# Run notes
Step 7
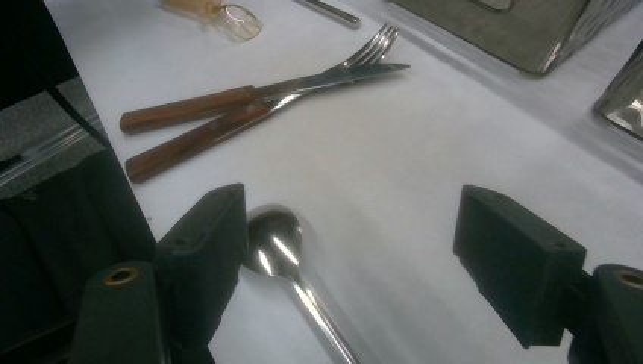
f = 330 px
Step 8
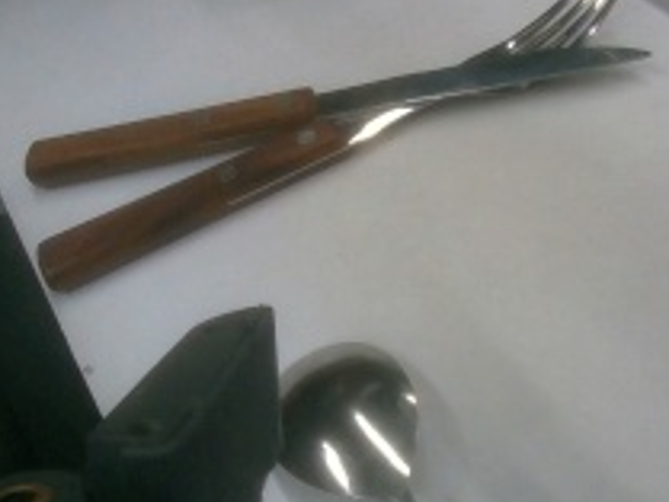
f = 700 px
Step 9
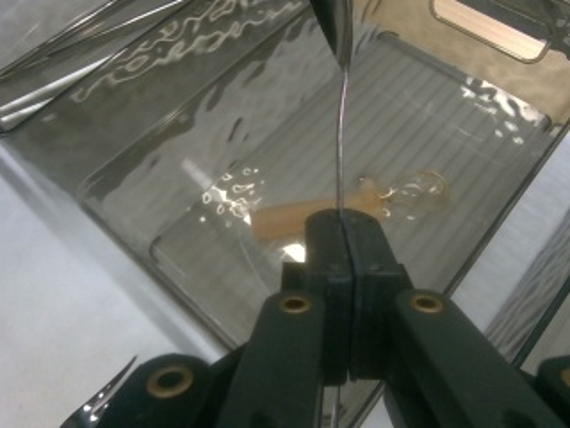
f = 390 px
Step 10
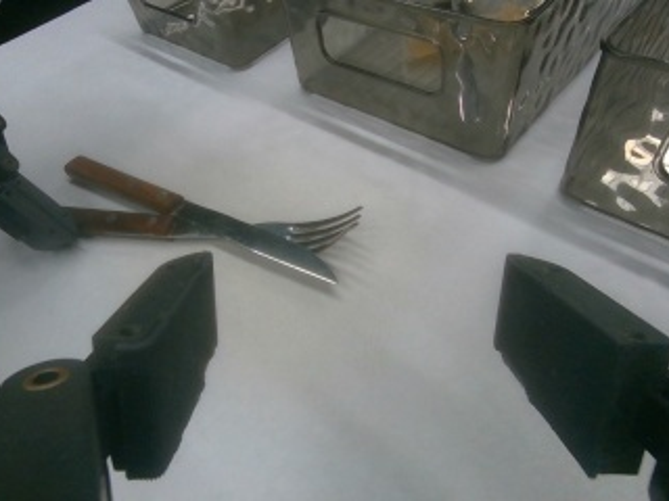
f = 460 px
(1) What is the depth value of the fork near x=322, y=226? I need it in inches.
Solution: 9.3 inches.
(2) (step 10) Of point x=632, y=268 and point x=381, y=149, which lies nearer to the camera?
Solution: Point x=632, y=268.
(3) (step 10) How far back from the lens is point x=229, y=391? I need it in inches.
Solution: 7.4 inches.
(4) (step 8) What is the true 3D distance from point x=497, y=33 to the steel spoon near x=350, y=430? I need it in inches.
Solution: 6.1 inches.
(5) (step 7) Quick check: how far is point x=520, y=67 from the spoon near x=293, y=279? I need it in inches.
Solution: 7.6 inches.
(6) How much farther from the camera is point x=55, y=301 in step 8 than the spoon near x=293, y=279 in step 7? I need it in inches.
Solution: 2.1 inches.
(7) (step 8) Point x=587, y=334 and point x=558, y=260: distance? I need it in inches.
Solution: 0.9 inches.
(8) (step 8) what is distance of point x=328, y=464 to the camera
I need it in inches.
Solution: 6.1 inches.
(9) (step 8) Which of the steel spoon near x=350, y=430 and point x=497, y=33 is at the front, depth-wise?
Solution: The steel spoon near x=350, y=430.
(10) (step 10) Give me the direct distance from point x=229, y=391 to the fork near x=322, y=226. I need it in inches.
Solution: 3.7 inches.
